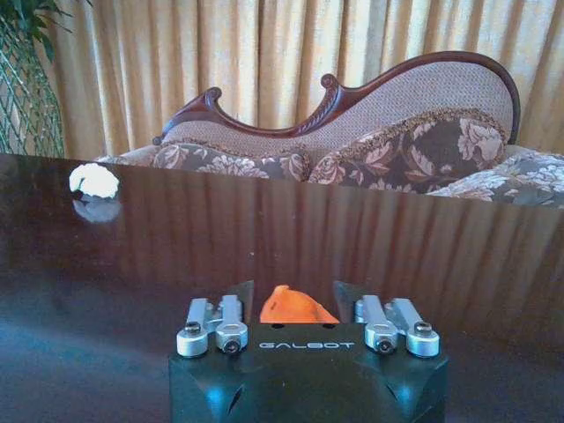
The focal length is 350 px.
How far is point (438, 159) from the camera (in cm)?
128.0
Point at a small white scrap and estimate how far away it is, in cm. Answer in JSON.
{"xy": [91, 178], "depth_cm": 42.3}
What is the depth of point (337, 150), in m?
1.457
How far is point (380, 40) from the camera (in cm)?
191.6
